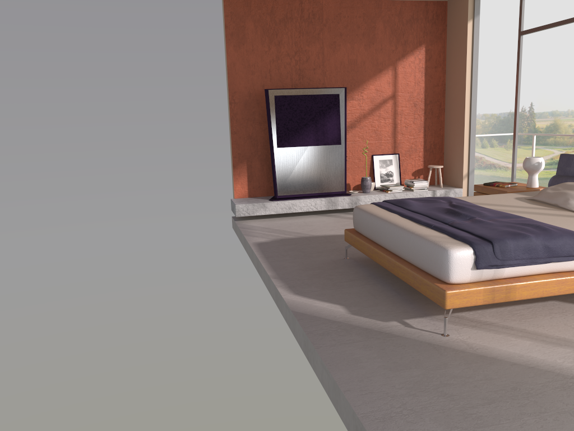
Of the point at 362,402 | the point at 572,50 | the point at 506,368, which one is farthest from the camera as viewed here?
the point at 572,50

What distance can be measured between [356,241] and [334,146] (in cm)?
286

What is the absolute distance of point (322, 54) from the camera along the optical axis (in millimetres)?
7462

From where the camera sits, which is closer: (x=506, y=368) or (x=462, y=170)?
(x=506, y=368)

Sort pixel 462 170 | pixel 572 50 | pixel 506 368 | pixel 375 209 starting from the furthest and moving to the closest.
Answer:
pixel 572 50 → pixel 462 170 → pixel 375 209 → pixel 506 368

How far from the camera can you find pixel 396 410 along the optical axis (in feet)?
8.00

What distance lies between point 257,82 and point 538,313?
513cm

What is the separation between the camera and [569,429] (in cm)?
224

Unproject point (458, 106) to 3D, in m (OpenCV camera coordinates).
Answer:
(2.65, -1.68, 7.68)

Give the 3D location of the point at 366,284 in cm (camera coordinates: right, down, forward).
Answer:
(68, 59, 429)

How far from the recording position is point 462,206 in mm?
4283

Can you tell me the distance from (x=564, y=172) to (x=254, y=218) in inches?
159

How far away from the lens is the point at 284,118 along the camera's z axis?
709cm

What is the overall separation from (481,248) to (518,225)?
0.54 meters

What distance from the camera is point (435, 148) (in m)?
8.14

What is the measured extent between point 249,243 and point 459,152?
3873 mm

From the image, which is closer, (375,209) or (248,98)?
(375,209)

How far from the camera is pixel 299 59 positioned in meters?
7.41

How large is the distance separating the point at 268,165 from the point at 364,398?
535 cm

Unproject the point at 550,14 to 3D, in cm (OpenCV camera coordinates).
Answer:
(1115, -852, 2107)

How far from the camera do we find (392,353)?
303cm

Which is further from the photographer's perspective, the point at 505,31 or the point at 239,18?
the point at 505,31

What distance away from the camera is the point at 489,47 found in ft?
73.3
